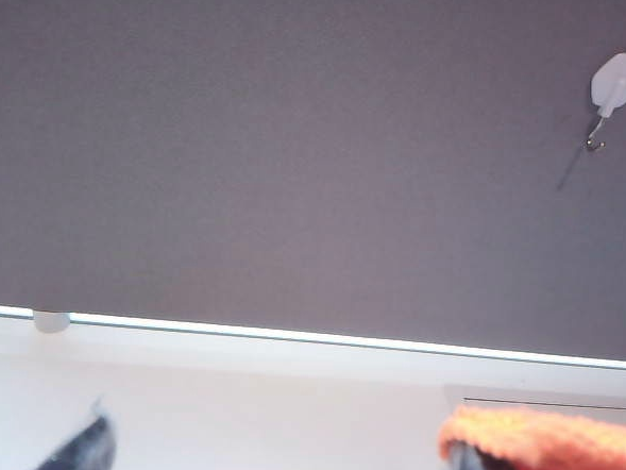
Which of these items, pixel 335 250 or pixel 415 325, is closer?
pixel 335 250

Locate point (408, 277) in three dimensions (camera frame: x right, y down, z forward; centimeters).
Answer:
(6.9, 3.0, 34.5)

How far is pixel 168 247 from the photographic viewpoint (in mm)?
314

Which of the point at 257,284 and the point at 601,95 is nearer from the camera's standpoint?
the point at 601,95

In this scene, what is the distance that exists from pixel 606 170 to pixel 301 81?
0.200m

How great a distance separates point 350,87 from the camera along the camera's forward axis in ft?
0.841

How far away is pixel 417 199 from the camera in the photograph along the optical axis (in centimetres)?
30.4

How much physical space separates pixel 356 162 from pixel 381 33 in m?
0.072

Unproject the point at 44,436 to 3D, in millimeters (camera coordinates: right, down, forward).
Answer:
(-162, 121, 293)

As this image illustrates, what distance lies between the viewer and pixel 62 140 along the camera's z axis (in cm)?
26.5

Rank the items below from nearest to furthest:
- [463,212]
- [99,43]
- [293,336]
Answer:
[99,43]
[463,212]
[293,336]

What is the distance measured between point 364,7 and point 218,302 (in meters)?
0.216

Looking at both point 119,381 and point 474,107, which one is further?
point 119,381

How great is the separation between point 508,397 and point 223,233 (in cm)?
27.2

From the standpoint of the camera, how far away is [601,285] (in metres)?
0.365

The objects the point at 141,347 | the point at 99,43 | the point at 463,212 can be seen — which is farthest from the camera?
the point at 141,347

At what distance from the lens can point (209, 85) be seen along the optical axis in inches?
9.88

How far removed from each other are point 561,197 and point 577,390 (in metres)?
0.207

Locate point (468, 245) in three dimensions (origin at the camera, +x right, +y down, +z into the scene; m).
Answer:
(0.107, 0.007, 0.331)

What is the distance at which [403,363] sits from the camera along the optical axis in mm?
403

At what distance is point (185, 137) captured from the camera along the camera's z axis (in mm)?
268

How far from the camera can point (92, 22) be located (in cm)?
23.0

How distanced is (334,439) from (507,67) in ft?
0.849
